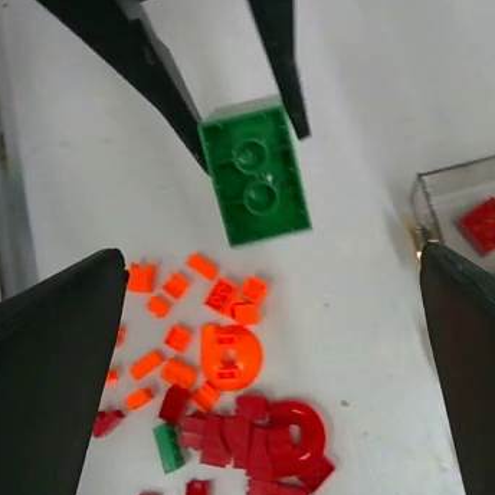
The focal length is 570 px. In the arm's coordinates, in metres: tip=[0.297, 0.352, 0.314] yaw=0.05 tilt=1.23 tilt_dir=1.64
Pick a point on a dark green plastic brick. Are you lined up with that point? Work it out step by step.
Dark green plastic brick: at (166, 433)
Where the gripper would land if lowered straight down: (314, 349)
Error right in the picture ≈ -0.105 m
Error up in the picture ≈ -0.057 m
Picture right, in the arm's axes = (cos(yaw), sin(yaw)) = (cos(0.05), sin(0.05)) = (0.999, 0.050)
Picture up, in the arm's axes = (-sin(yaw), cos(yaw)) = (-0.050, 0.999)
Move = error right × picture right + error up × picture up = -0.105 × (0.999, 0.050) + (-0.057) × (-0.050, 0.999) = (-0.102, -0.062) m
Target = tip + move = (0.297, 0.352) + (-0.102, -0.062) = (0.195, 0.290) m
Distance to move = √((-0.102)² + (-0.062)²) = 0.119 m
Lined up (within 0.02 m)? 0.119 ≥ 0.02, so no
